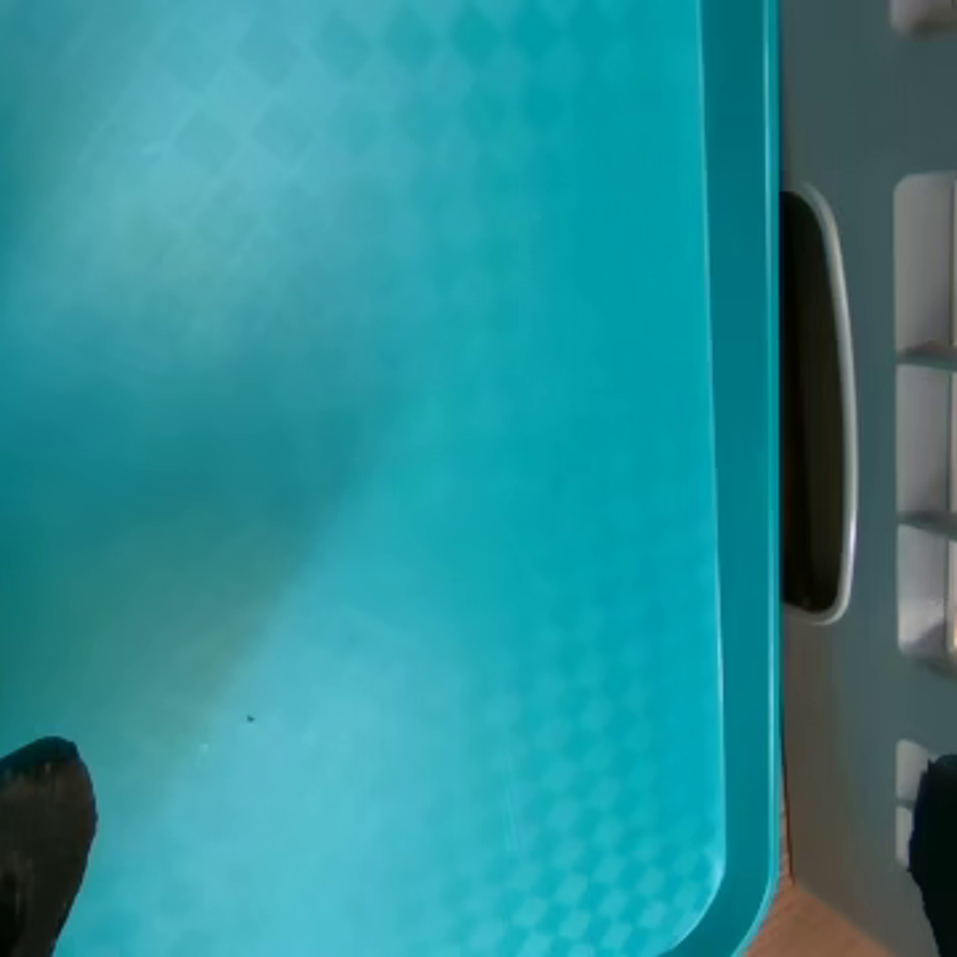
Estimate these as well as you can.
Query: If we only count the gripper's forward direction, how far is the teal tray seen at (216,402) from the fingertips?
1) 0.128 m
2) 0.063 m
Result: 1
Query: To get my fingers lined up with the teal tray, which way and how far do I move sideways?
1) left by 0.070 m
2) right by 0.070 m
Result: 1
